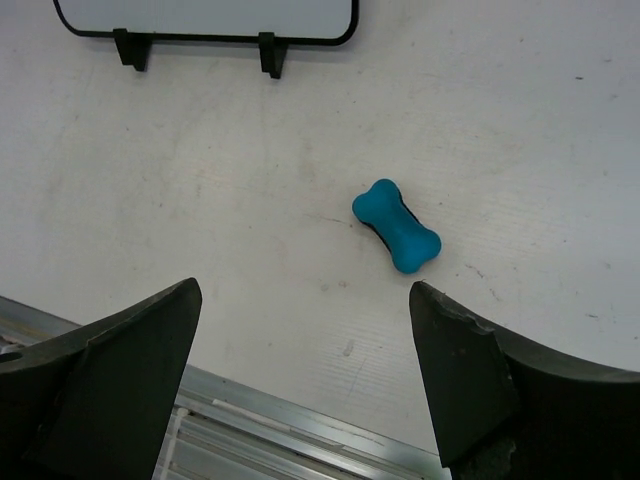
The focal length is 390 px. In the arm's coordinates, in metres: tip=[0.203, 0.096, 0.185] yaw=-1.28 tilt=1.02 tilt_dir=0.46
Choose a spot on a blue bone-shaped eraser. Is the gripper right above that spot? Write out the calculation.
Blue bone-shaped eraser: at (381, 209)
Where the gripper would land: (370, 289)
Gap right in the picture ≈ 0.012 m
Gap up in the picture ≈ 0.061 m
Picture right, in the arm's axes = (cos(yaw), sin(yaw)) = (cos(-1.28), sin(-1.28)) = (0.287, -0.958)
Picture up, in the arm's axes = (-sin(yaw), cos(yaw)) = (0.958, 0.287)
Move = gap right · picture right + gap up · picture up = 0.012 · (0.287, -0.958) + 0.061 · (0.958, 0.287) = (0.062, 0.006) m
New position = tip + move = (0.203, 0.096) + (0.062, 0.006) = (0.265, 0.102) m
Length of the move = √(0.062² + 0.006²) = 0.062 m
Lined up (within 0.02 m)? 0.062 ≥ 0.02, so no
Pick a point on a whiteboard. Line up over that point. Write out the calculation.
Whiteboard: at (314, 22)
Where the gripper would land: (370, 289)
Gap right in the picture ≈ -0.036 m
Gap up in the picture ≈ 0.210 m
Picture right, in the arm's axes = (cos(yaw), sin(yaw)) = (cos(-1.28), sin(-1.28)) = (0.287, -0.958)
Picture up, in the arm's axes = (-sin(yaw), cos(yaw)) = (0.958, 0.287)
Move = gap right · picture right + gap up · picture up = -0.036 · (0.287, -0.958) + 0.210 · (0.958, 0.287) = (0.191, 0.095) m
New position = tip + move = (0.203, 0.096) + (0.191, 0.095) = (0.394, 0.191) m
Length of the move = √(0.191² + 0.095²) = 0.213 m
Lined up already (within 0.02 m)? 0.213 ≥ 0.02, so no
